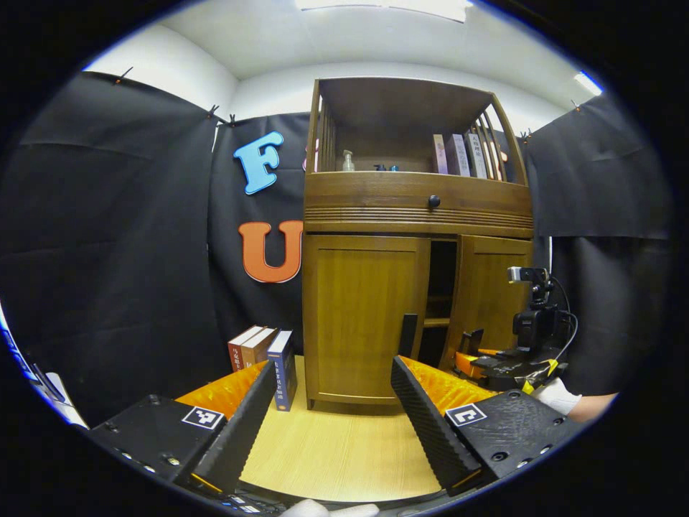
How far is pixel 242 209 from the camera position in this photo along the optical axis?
3.251 feet

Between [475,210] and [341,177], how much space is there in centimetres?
31.5

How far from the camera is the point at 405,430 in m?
0.464

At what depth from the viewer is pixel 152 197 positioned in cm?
64.0

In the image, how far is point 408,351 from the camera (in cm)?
46.7

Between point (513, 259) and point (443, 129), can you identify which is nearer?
point (513, 259)

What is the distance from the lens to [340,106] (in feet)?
2.152

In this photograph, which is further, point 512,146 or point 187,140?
point 187,140

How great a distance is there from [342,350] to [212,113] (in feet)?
4.475

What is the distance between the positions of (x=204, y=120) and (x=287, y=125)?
0.451 m

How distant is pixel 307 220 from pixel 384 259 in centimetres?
19.3

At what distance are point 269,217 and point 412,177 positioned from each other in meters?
0.708

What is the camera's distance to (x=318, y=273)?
1.646 ft

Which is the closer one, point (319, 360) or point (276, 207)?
point (319, 360)

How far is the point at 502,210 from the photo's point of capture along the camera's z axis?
0.440m

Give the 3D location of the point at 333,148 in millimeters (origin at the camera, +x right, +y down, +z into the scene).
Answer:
(-37, -451, 741)

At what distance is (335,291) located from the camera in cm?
50.2

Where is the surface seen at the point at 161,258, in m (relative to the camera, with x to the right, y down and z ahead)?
(-0.728, -0.002, 0.706)

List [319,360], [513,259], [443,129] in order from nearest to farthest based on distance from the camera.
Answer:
[513,259]
[319,360]
[443,129]

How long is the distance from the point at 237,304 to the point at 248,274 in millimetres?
181

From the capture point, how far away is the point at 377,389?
524 mm

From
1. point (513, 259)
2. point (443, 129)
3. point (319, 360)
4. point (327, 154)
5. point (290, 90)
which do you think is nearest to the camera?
point (513, 259)

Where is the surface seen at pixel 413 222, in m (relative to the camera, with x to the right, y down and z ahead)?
(0.149, -0.088, 0.471)
